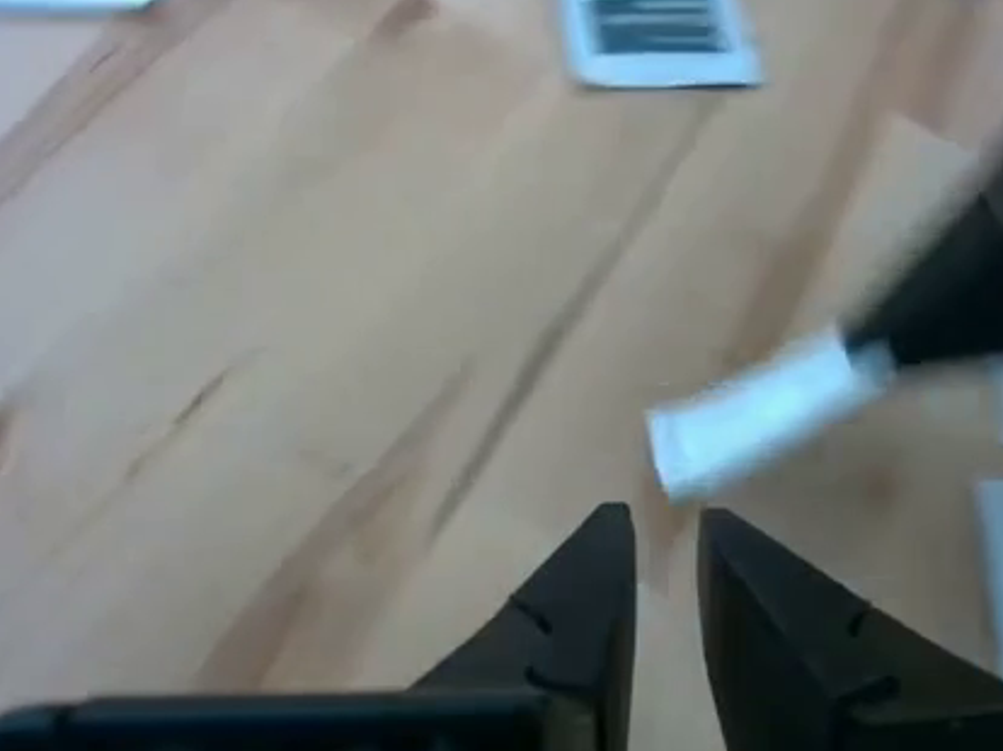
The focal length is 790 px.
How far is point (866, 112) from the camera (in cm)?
23.3
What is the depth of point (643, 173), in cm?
20.9
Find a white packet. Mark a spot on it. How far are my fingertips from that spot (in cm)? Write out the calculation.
Where the fingertips would meet: pixel (671, 538), depth ≈ 11.0 cm
White packet: pixel (657, 35), depth ≈ 23.1 cm
Ahead = object depth - fingertip depth = 23.1 - 11.0 = 12.1 cm
Right of the fingertips ≈ 0.7 cm
Down from the fingertips ≈ -12.7 cm
Distance = √(ahead² + right² + down²) = √(12.1² + 0.7² + (-12.7)²) = 17.6 cm
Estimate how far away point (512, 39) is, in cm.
22.1
